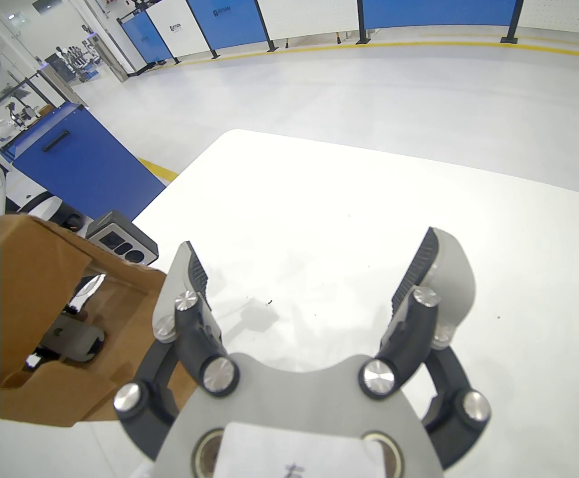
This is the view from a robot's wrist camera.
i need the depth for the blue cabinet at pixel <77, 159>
1.00 m
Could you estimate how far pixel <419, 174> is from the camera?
0.42 m
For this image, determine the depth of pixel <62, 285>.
0.10 m
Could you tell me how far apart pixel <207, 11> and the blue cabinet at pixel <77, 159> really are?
4.20 m
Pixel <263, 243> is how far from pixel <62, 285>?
0.33 m
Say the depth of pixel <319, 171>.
0.49 m
